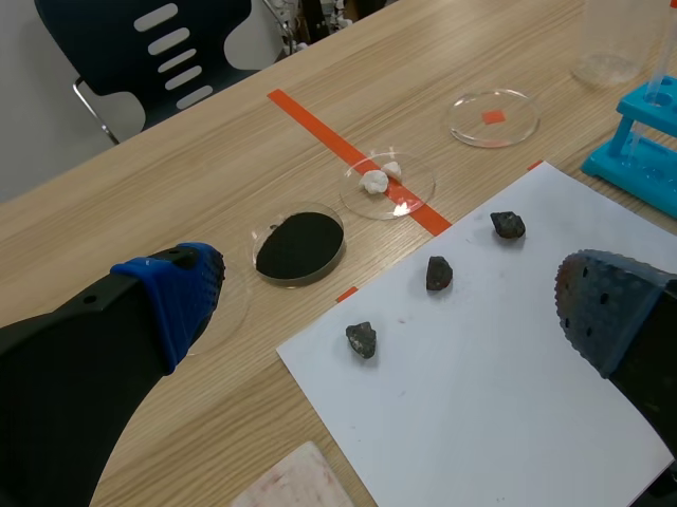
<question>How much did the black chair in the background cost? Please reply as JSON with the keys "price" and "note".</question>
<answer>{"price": null, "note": "The photo can't show what the chair cost."}</answer>
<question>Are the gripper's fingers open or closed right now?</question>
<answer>Open</answer>
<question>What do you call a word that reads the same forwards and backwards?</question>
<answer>A palindrome</answer>
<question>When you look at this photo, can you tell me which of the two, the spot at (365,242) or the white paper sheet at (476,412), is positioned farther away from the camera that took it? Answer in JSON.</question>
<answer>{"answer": "spot at (365,242)"}</answer>
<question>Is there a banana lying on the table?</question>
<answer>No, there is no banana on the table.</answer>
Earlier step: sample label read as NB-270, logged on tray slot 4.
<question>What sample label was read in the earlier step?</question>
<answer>NB-270</answer>
